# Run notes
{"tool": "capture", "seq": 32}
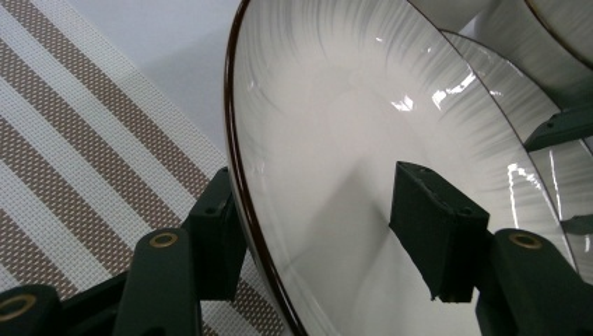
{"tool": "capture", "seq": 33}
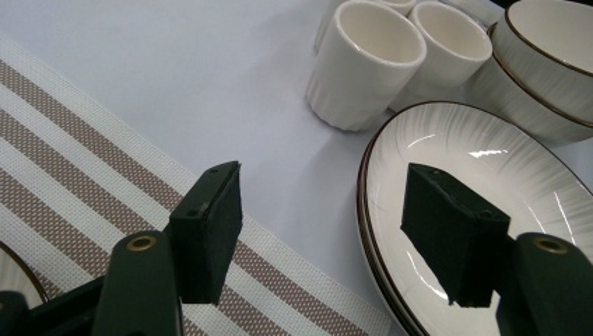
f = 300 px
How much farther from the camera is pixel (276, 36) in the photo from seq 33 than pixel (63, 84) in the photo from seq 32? 12.2 centimeters
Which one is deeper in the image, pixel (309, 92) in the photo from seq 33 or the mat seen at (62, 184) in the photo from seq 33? Pixel (309, 92) in the photo from seq 33
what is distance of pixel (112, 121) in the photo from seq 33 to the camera 18.5 centimeters
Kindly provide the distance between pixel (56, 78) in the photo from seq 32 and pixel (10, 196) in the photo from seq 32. 5.9 centimeters
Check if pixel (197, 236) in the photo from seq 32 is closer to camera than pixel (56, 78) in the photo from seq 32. Yes
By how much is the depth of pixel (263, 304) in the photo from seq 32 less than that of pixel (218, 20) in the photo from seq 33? 12.3 centimeters
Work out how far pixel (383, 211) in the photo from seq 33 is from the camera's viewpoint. 18.3 centimeters
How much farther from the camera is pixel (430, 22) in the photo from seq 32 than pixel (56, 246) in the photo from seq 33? 3.4 centimeters
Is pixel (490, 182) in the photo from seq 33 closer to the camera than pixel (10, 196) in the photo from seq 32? No
